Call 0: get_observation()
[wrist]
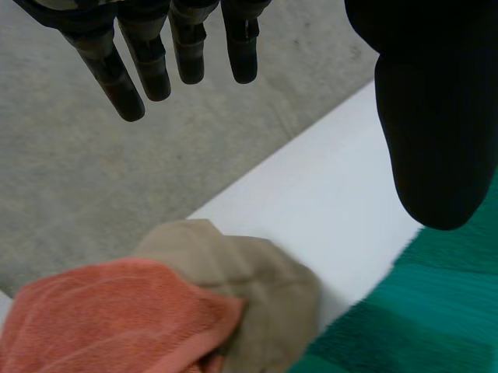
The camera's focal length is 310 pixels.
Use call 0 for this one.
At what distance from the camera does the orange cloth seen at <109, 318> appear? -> Roughly 241 millimeters
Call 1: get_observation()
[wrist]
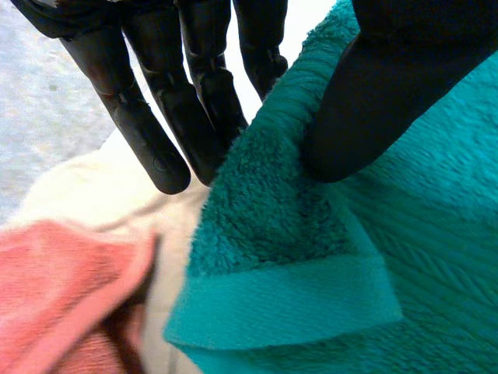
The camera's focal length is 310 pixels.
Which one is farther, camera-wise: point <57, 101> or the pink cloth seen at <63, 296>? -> Point <57, 101>
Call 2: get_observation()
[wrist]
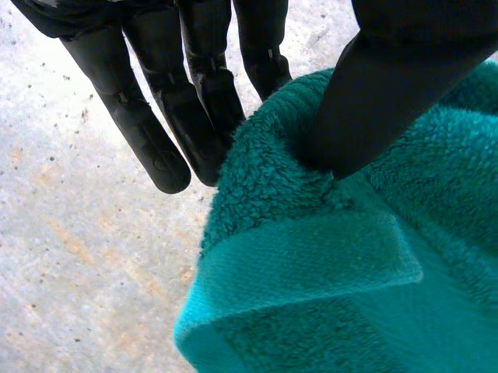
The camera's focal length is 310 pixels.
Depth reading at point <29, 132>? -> Roughly 589 millimeters
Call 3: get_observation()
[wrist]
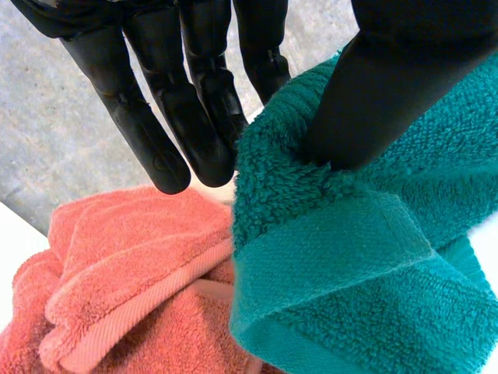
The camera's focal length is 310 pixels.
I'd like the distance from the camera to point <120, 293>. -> Roughly 180 millimeters
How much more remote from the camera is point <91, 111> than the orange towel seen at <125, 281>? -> Roughly 318 millimeters
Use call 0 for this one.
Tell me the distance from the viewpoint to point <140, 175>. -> Roughly 533 millimeters
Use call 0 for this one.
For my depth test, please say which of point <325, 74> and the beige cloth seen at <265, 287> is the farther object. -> Point <325, 74>
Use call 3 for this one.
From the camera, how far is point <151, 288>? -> Roughly 183 millimeters
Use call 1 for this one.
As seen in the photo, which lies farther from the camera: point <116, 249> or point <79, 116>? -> Point <79, 116>
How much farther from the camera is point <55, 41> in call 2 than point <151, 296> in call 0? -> 378 millimeters
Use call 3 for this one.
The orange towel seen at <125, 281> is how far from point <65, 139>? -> Roughly 418 millimeters
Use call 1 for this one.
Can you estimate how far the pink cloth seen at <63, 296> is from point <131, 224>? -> Roughly 66 millimeters
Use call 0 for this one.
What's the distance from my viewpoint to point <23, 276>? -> Roughly 502 millimeters
